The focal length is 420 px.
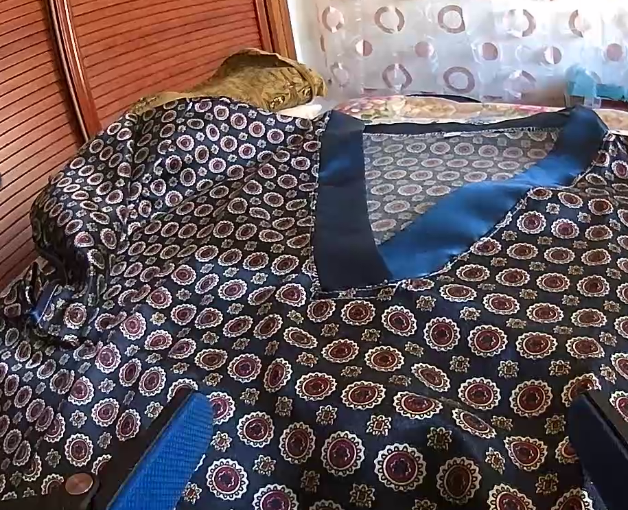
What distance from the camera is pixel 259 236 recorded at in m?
0.280

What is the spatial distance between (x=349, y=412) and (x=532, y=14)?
6.766 feet

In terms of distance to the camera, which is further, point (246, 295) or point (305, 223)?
point (305, 223)

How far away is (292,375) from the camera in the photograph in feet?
0.581

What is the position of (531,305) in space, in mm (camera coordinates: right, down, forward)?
(102, 24, 181)

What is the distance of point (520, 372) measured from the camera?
0.498 ft

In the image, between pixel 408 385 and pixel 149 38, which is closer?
pixel 408 385

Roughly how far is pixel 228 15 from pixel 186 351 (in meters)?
1.199

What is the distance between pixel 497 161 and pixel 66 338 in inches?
13.12

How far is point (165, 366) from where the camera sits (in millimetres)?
204

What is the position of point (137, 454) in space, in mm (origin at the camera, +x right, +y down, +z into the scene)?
(-41, 43, 82)

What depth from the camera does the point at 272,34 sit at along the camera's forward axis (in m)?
1.276

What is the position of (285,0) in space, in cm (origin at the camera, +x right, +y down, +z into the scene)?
(-21.3, -140.4, 205.5)

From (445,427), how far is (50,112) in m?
0.944

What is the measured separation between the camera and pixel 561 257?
204mm

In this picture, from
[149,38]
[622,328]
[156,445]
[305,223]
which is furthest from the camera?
[149,38]

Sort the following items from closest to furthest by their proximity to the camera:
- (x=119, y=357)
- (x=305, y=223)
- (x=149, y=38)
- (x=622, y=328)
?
(x=622, y=328), (x=119, y=357), (x=305, y=223), (x=149, y=38)

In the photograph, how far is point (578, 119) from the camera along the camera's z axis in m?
0.293

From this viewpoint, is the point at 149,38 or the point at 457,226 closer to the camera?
the point at 457,226

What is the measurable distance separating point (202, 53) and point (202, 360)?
3.561 ft

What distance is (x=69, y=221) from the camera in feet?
0.984

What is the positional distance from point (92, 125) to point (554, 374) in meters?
0.956

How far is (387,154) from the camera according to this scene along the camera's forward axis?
34.6 cm
